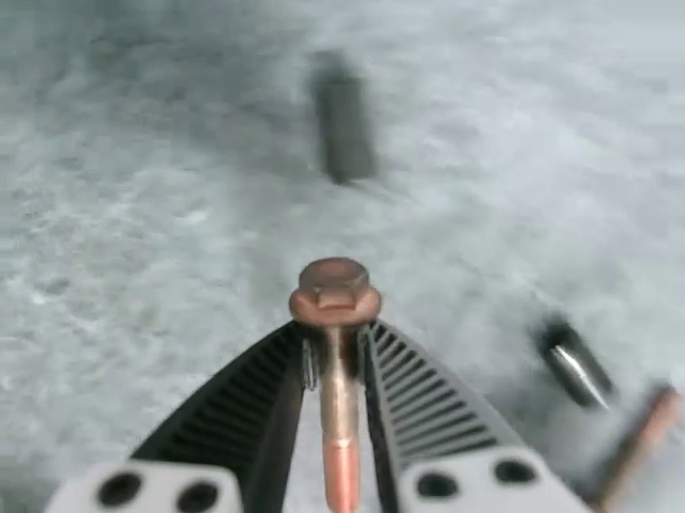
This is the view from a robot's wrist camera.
### ok so the bolt near column 335, row 291 and the point at column 478, row 122, which one is further away from the camera in this shot
The point at column 478, row 122 is further.

### More than 0.1 m between the camera and the point at column 105, row 296?
yes

### Does the camera see the point at column 35, row 122 at a greater distance than the point at column 471, row 487?
yes

### From the point at column 73, row 84, how far is the bolt near column 335, row 291?
Around 0.111 m, point to point.

